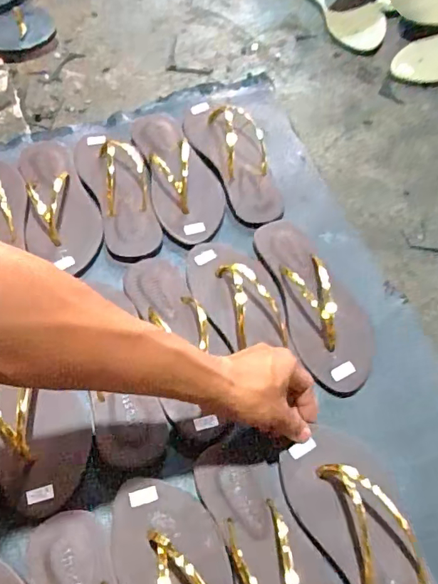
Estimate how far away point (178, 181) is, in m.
0.616
